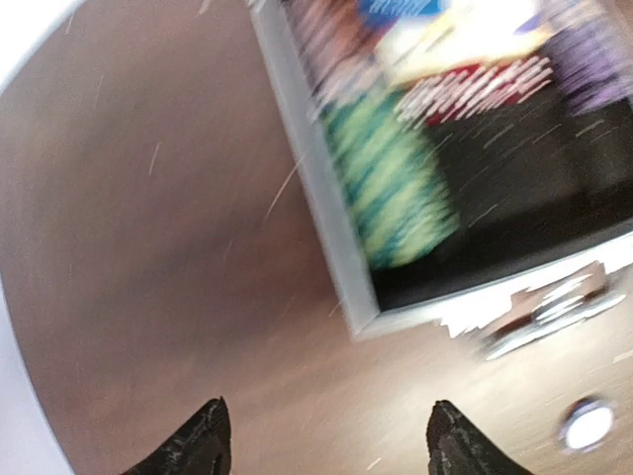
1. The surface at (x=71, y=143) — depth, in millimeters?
227
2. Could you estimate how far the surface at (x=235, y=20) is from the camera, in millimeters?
196
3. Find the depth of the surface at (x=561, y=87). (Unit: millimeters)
140
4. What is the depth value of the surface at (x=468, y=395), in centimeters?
16.6
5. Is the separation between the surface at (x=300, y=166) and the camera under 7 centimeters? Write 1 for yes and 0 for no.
0
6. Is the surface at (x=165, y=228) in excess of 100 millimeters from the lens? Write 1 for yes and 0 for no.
1
